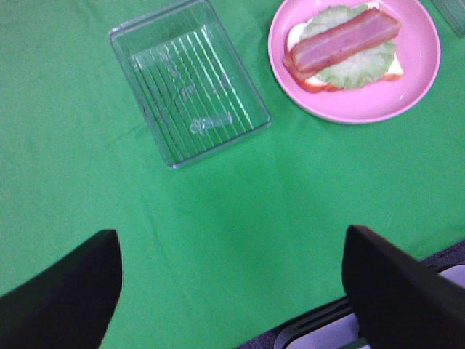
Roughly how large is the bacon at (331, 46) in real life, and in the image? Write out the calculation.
Real span: about 14.0 cm
Endpoints: (287, 67), (392, 18)
Span in pixels = sqrt((392 - 287)^2 + (67 - 18)^2) = 116 px
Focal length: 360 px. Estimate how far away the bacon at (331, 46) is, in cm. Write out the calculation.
Distance from the camera = focal length * real span / span in pixels = 360 * 14.0 / 116 = 43.4 cm
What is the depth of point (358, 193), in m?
0.436
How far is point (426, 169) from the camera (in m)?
0.441
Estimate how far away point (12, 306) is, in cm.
7.4
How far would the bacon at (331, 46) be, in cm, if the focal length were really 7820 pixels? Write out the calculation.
Distance from the camera = focal length * real span / span in pixels = 7820 * 14.0 / 116 = 943.8 cm
